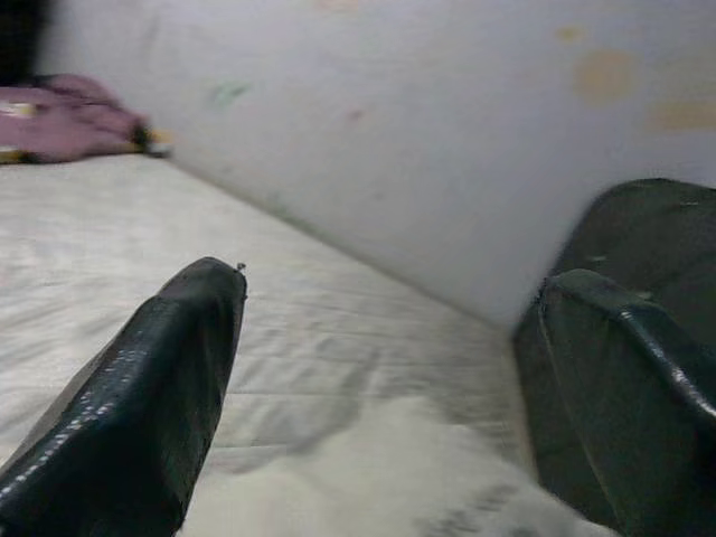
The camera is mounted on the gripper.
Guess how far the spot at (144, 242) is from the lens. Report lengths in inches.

Close to 37.5 in.

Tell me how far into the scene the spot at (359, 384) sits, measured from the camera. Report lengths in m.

Around 0.818 m.

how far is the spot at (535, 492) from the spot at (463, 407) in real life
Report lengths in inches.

Roughly 15.9 in.

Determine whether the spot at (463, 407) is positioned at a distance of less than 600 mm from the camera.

no

